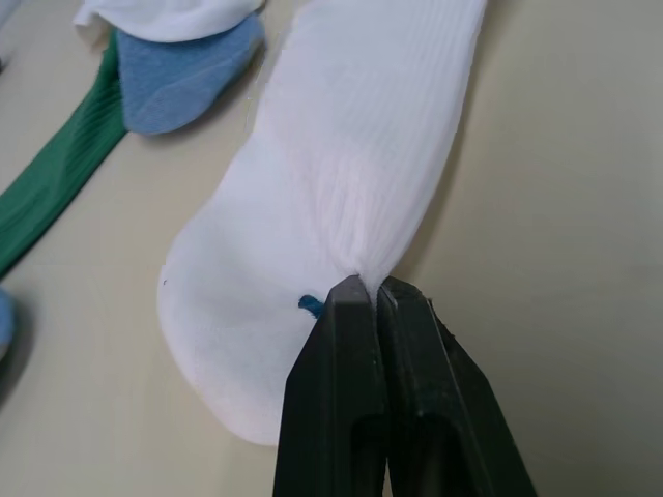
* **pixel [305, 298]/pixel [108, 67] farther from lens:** pixel [108, 67]
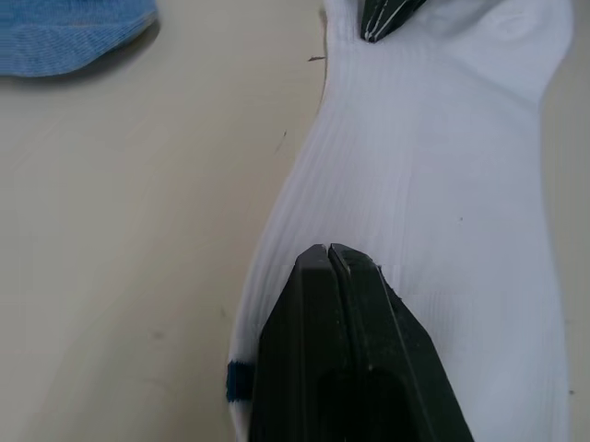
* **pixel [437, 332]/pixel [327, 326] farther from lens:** pixel [437, 332]
